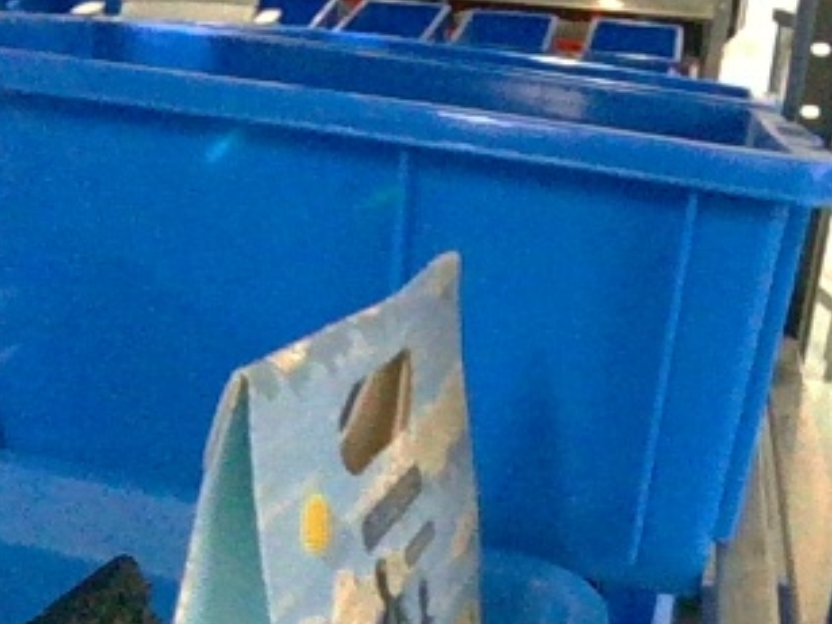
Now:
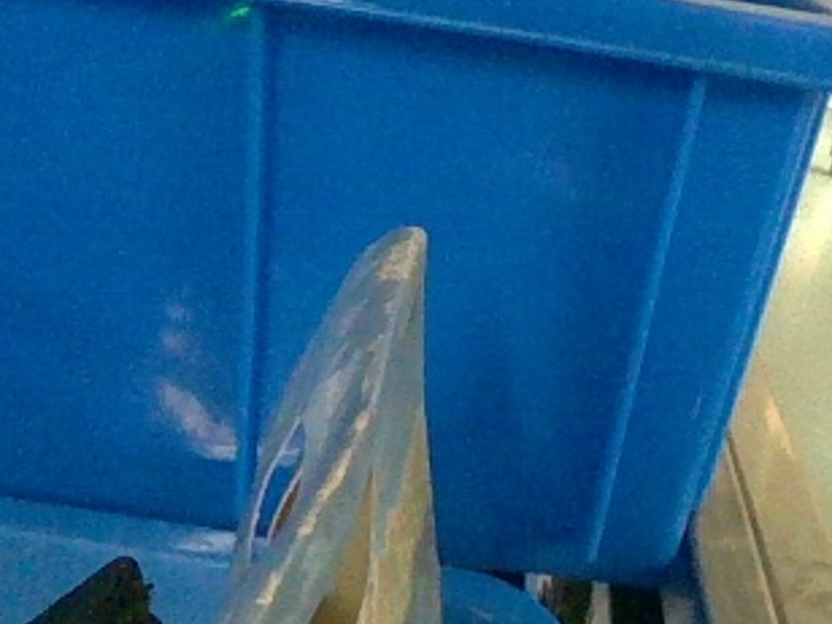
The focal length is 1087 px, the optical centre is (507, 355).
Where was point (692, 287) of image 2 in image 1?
[700, 345]
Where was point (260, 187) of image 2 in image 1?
[402, 268]
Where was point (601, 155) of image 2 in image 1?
[630, 248]
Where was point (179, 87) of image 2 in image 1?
[354, 201]
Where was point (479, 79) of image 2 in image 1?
[547, 196]
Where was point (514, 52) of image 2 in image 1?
[570, 178]
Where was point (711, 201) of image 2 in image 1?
[709, 281]
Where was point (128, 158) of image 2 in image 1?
[318, 248]
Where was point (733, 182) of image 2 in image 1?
[724, 268]
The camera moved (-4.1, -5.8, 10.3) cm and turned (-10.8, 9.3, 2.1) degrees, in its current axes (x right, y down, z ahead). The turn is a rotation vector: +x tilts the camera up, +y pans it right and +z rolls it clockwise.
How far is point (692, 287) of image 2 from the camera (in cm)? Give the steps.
Match in image 1: (700, 345)
Lens distortion: small
With the camera's turn undone = (700, 345) rotated by (10.8, -9.3, -2.1) degrees = (519, 135)
Shift in x = 519 - 692 = -173 px
Pixels from centre = 519 - 507 = 12 px
Depth = (focal length * move right - pixels from centre * move ahead) / shift = (1087 * (-4.1) - 12 * 10.3) / (-173) = (-4456.7 - 123.6) / (-173) = -4580.3 / (-173) = 26.5 cm
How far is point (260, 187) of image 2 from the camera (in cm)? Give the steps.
Match in image 1: (402, 268)
Lens distortion: small
With the camera's turn undone = (402, 268) rotated by (10.8, -9.3, -2.1) degrees = (205, 57)
Shift in y = 57 - 187 = -130 px
Pixels from centre = 57 - 355 = -298 px
Depth = (focal length * move down - pixels from centre * move ahead) / shift = (1087 * (-5.8) - (-298) * 10.3) / (-130) = (-6304.6 - (-3069.4)) / (-130) = -3235.2 / (-130) = 24.9 cm
